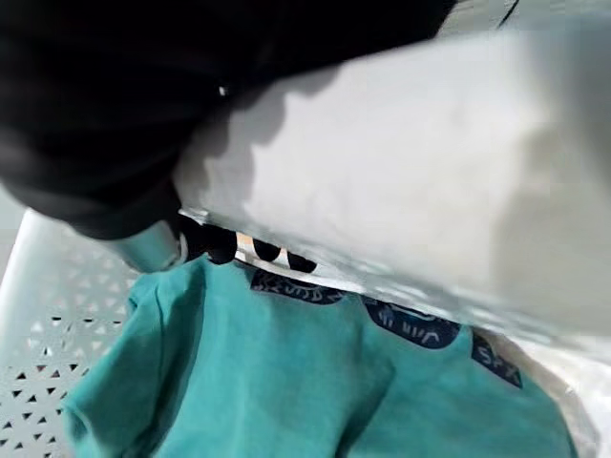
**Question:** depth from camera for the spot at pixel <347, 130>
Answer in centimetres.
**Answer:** about 5.4 centimeters

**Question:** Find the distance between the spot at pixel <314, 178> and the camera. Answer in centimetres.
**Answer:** about 6.1 centimeters

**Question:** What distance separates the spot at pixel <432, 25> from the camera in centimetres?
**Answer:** about 6.1 centimeters

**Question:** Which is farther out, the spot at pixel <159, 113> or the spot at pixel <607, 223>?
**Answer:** the spot at pixel <159, 113>

